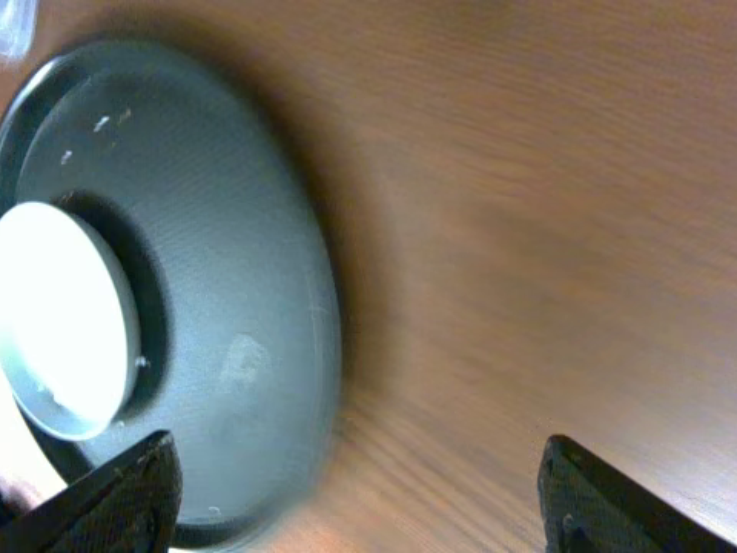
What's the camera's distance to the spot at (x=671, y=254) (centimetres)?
20.6 cm

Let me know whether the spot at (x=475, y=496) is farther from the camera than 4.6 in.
Yes

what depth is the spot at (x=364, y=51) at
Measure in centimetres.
25.3 cm

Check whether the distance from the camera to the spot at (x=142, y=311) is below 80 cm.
Yes

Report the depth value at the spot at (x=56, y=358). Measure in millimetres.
413 mm

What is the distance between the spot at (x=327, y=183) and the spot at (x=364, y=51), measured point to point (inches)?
2.8 in

